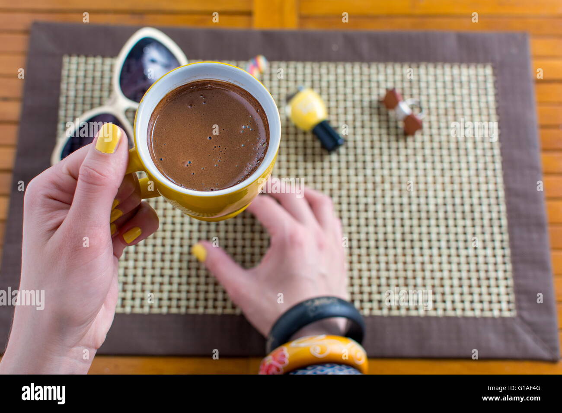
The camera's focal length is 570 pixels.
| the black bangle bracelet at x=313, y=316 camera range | 41.4 centimetres |
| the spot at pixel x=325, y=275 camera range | 45.3 centimetres |
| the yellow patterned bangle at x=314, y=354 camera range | 39.4 centimetres |
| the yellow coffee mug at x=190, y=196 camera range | 29.8 centimetres |
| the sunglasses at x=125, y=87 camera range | 46.5 centimetres |
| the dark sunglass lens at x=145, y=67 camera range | 46.1 centimetres |
